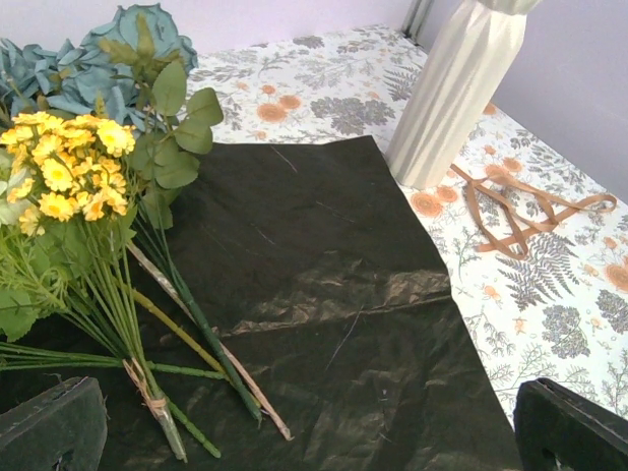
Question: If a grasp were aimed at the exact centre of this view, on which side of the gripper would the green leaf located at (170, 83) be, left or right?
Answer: Left.

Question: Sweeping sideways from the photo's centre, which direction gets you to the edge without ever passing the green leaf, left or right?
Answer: Right.

